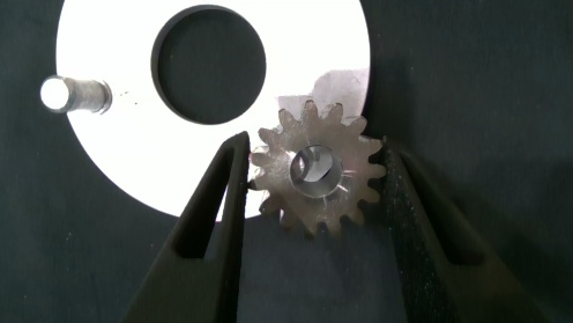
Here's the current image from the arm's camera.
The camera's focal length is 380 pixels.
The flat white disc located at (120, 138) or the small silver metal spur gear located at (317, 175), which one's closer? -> The small silver metal spur gear.
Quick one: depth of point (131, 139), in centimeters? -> Around 16.6 centimeters.
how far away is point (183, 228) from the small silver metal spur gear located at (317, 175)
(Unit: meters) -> Around 0.047 meters.
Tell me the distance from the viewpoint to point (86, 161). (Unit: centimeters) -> Around 17.5 centimeters.
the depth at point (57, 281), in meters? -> Around 0.185 meters.
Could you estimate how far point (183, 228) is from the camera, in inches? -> Around 3.2 inches.
